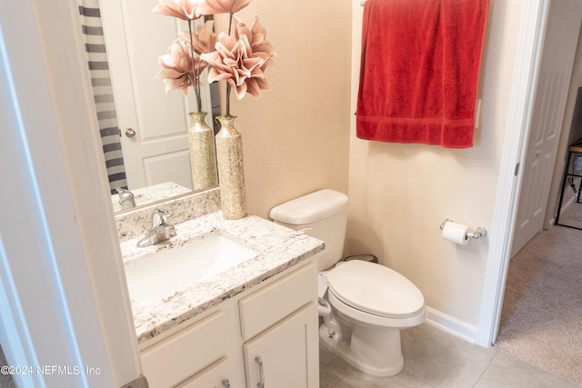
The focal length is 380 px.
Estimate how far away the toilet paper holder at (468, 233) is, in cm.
182.4
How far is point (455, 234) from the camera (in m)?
1.842
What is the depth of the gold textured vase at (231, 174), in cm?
143.6
